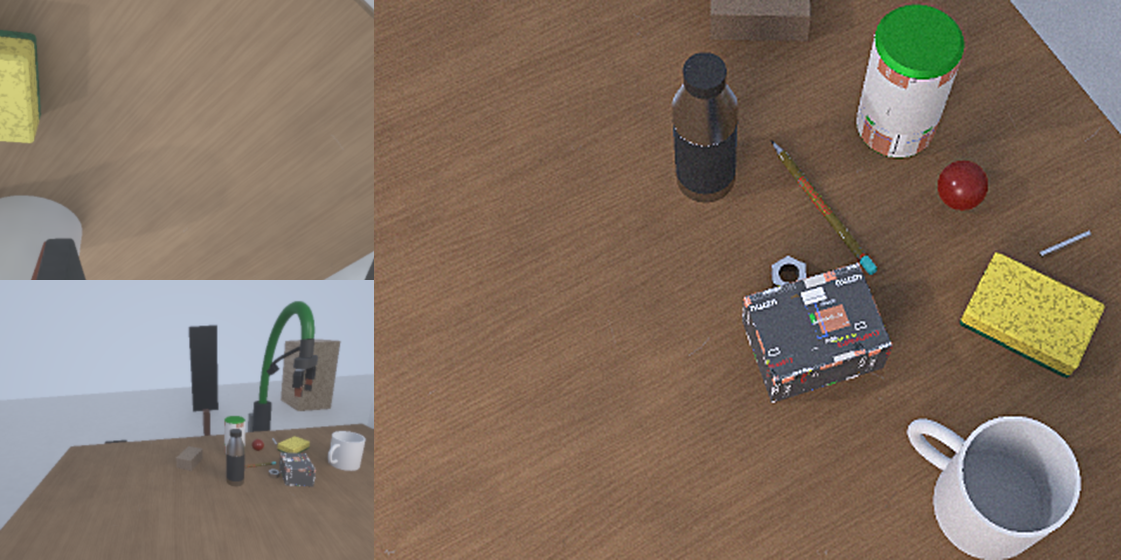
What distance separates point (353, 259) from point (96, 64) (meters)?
0.300
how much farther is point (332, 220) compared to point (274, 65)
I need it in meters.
0.107
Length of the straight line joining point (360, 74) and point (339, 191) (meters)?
0.110
